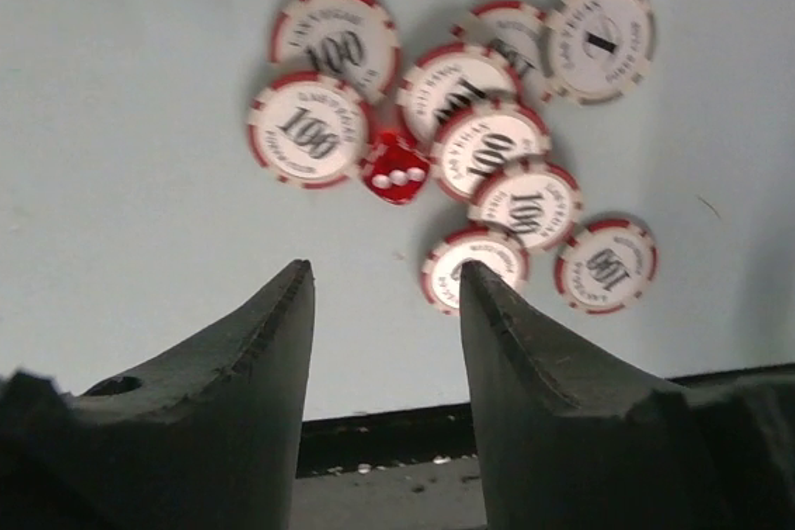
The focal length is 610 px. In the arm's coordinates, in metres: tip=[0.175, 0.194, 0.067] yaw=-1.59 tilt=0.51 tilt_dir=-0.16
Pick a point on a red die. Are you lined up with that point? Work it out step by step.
Red die: pixel (398, 165)
Spot straight below the gripper: (374, 203)
Gap right in the image ≈ 0.007 m
Gap up in the image ≈ 0.012 m
Image right, in the arm's axes = (cos(yaw), sin(yaw)) = (cos(-1.59), sin(-1.59)) = (-0.019, -1.000)
Image up, in the arm's axes = (-sin(yaw), cos(yaw)) = (1.000, -0.019)
Move = gap right × image right + gap up × image up = 0.007 × (-0.019, -1.000) + 0.012 × (1.000, -0.019) = (0.012, -0.007) m
Goal = tip + move = (0.175, 0.194) + (0.012, -0.007) = (0.187, 0.187) m
Distance to move = √(0.012² + (-0.007)²) = 0.014 m
Lined up (within 0.02 m)? 0.014 < 0.02, so yes
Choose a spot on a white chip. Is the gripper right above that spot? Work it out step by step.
White chip: pixel (600, 21)
Spot straight below the gripper: (374, 203)
Gap right in the image ≈ 0.073 m
Gap up in the image ≈ 0.054 m
Image right, in the arm's axes = (cos(yaw), sin(yaw)) = (cos(-1.59), sin(-1.59)) = (-0.019, -1.000)
Image up, in the arm's axes = (-sin(yaw), cos(yaw)) = (1.000, -0.019)
Move = gap right × image right + gap up × image up = 0.073 × (-0.019, -1.000) + 0.054 × (1.000, -0.019) = (0.053, -0.074) m
Goal = tip + move = (0.175, 0.194) + (0.053, -0.074) = (0.228, 0.120) m
Distance to move = √(0.053² + (-0.074)²) = 0.091 m
Lined up (within 0.02 m)? 0.091 ≥ 0.02, so no
